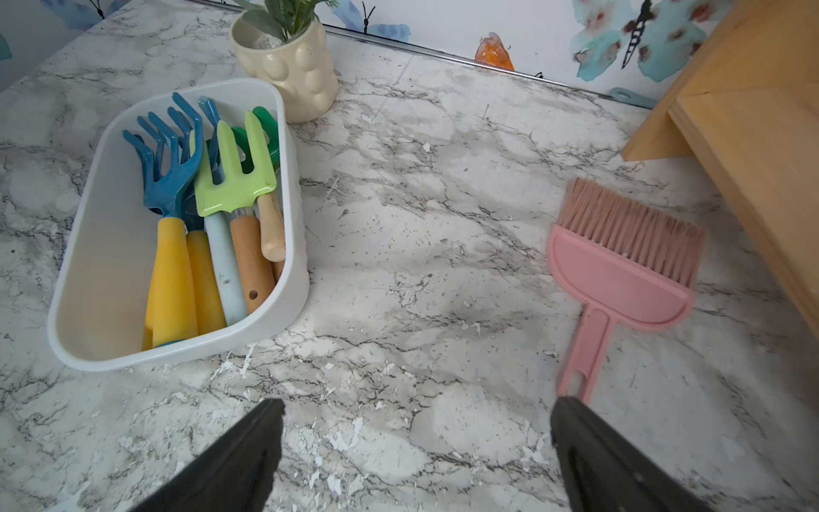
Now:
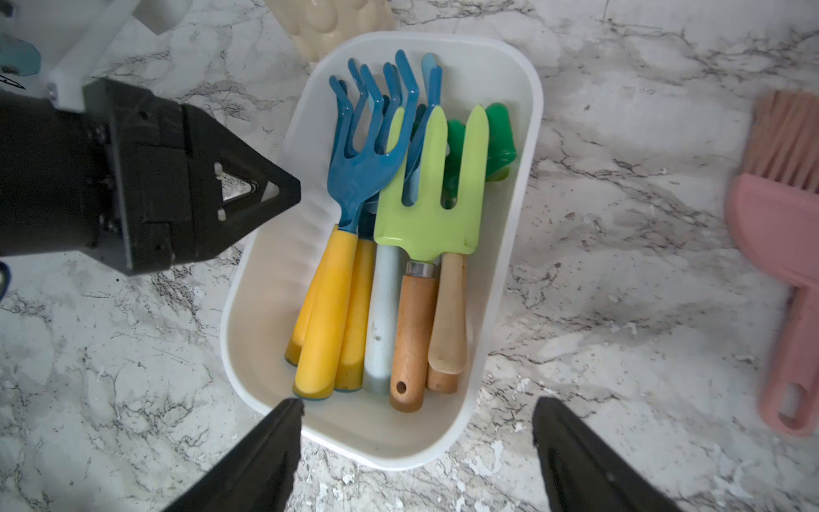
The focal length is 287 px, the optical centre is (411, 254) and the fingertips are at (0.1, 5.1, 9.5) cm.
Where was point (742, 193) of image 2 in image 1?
[553, 237]
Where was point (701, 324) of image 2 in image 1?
[524, 326]
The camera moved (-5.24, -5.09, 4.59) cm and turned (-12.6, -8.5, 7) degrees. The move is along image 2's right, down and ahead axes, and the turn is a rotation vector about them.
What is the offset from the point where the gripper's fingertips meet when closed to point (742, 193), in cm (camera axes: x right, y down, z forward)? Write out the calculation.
Same point in image 1: (553, 237)
Lens distortion: small
Without the rotation = (553, 237) rotated by (12.6, 8.5, -7) degrees = (612, 144)
Disparity in x = 612 - 742 = -130 px
Pixels from centre = 612 - 411 = 201 px
Depth = (focal length × move right - pixels from centre × move ahead) / disparity = (287 × (-5.24) - 201 × 4.59) / (-130) = (-1503.88 - 922.59) / (-130) = -2426.47 / (-130) = 18.7 cm
Right of the camera ≈ 21.7 cm
Down from the camera ≈ -3.7 cm
Offset = (right, down, depth) - fingertips = (21.7, -3.7, 18.7) - (0.1, 5.1, 9.5) = (21.6, -8.8, 9.2) cm
Is that point where the fingertips would close? no
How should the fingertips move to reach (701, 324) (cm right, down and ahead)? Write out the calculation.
Same point in image 1: (524, 326)
Lens distortion: small
Without the rotation = (524, 326) rotated by (12.6, 8.5, -7) degrees = (578, 247)
Disparity in x = 578 - 701 = -123 px
Pixels from centre = 578 - 411 = 167 px
Depth = (focal length × move right - pixels from centre × move ahead) / disparity = (287 × (-5.24) - 167 × 4.59) / (-123) = (-1503.88 - 766.53) / (-123) = -2270.41 / (-123) = 18.5 cm
Right of the camera ≈ 18.8 cm
Down from the camera ≈ 4.2 cm
Offset = (right, down, depth) - fingertips = (18.8, 4.2, 18.5) - (0.1, 5.1, 9.5) = (18.7, -0.9, 9.0) cm
Is that point where the fingertips would close? no
